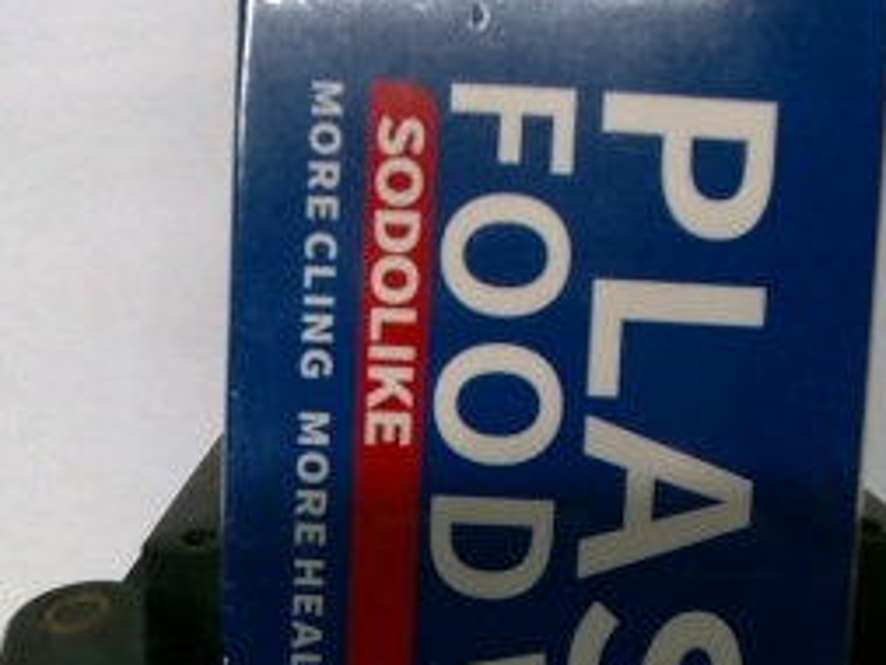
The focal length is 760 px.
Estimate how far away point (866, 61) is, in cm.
6.3
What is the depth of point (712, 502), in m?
0.065
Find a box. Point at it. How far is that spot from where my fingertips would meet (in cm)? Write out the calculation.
Where the fingertips would meet: pixel (493, 453), depth ≈ 11.2 cm
Box: pixel (558, 411), depth ≈ 6.5 cm
Forward = object depth − fingertip depth = 6.5 − 11.2 = -4.7 cm
Right of the fingertips ≈ 0.2 cm
Down from the fingertips ≈ -0.6 cm
Straight-line distance = √(forward² + right² + down²) = √((-4.7)² + 0.2² + (-0.6)²) = 4.7 cm
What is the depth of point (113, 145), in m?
0.183
